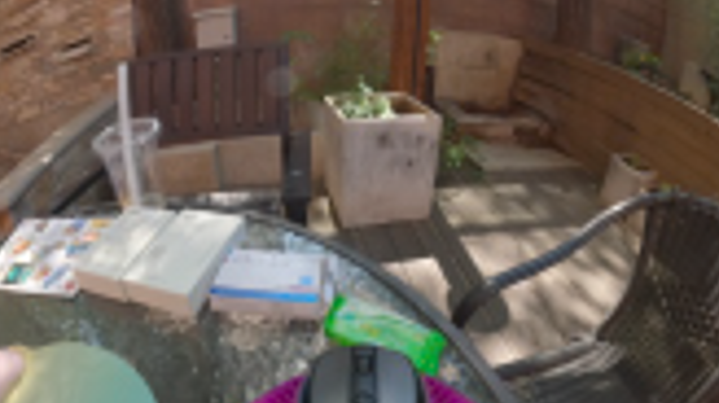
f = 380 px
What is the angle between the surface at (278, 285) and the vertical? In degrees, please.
88
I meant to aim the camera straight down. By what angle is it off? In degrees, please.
60
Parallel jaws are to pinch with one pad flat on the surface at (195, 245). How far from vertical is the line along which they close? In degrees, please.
2
